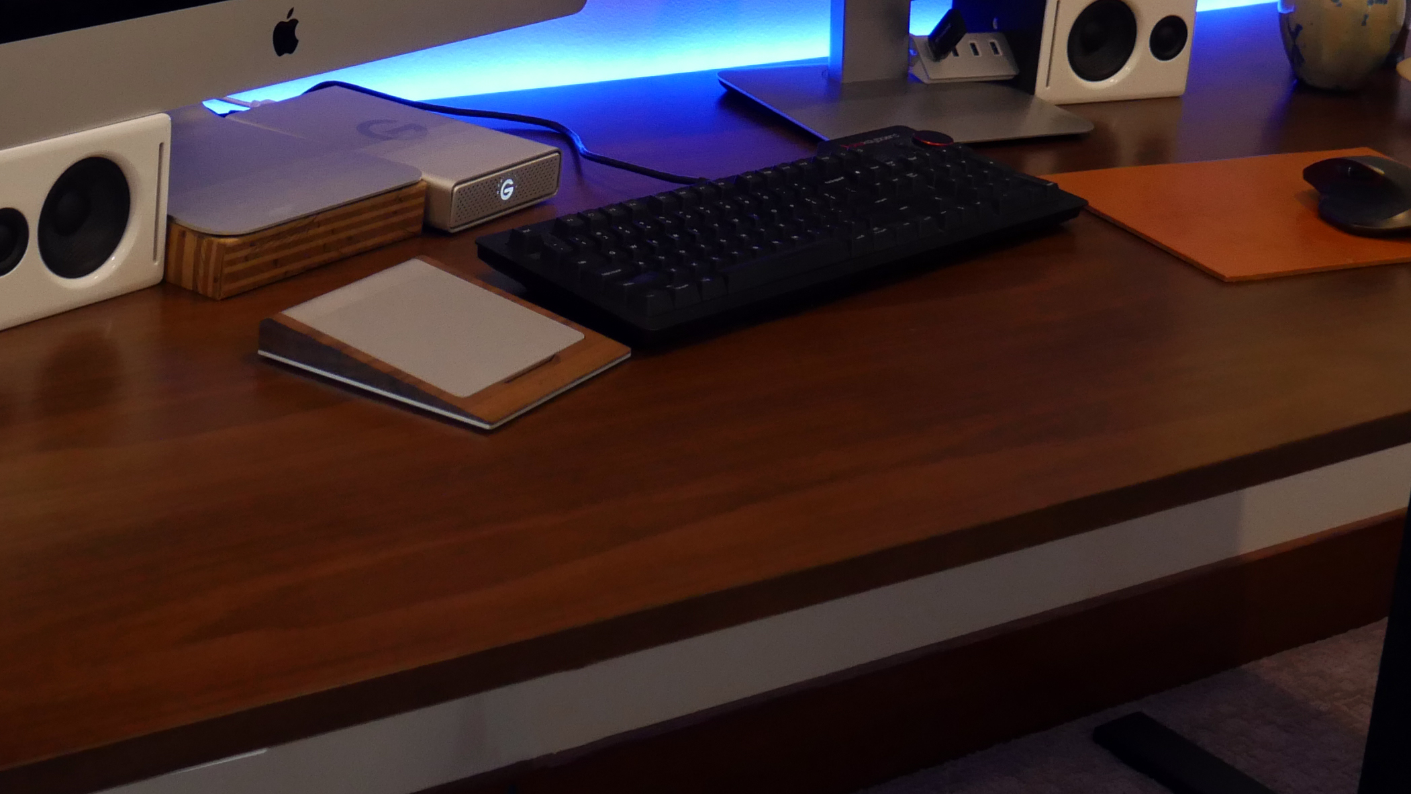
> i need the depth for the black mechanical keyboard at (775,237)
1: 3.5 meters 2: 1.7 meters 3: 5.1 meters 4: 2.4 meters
2
